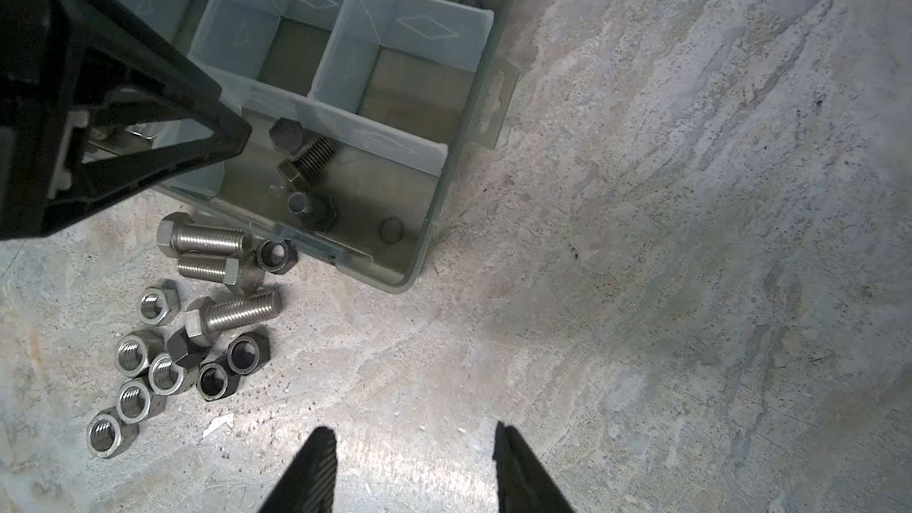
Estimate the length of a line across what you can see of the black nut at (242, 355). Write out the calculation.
Physical size ≈ 2.6 cm
Endpoints: (229, 366), (267, 338)
Size in the image = √((267 - 229)² + (366 - 338)²) = 47 px
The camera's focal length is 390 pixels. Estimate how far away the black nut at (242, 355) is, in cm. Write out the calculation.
Depth = focal length · physical size / size in the image = 390 · 2.6 / 47 = 21.6 cm
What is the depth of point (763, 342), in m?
0.20
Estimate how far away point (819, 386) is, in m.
0.19
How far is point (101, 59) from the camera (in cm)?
10.4
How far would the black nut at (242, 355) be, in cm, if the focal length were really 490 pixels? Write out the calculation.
Depth = focal length · physical size / size in the image = 490 · 2.6 / 47 = 27.1 cm
